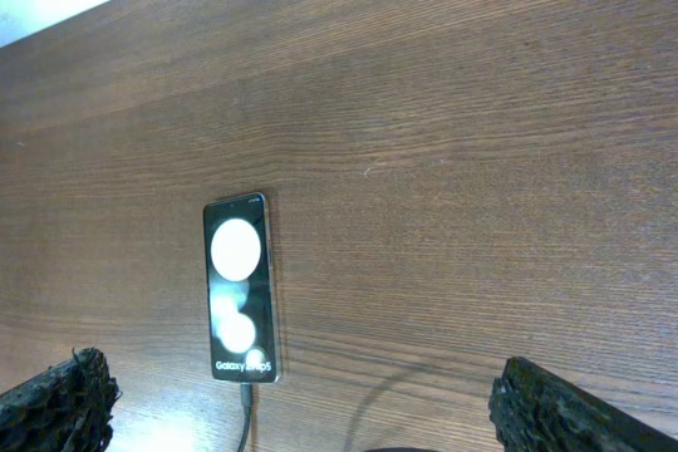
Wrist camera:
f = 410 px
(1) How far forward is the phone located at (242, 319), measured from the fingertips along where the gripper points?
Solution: 22.1cm
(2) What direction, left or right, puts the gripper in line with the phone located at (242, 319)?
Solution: Left
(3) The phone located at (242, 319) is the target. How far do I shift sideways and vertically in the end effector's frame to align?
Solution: Left by 5.9cm; down by 15.5cm
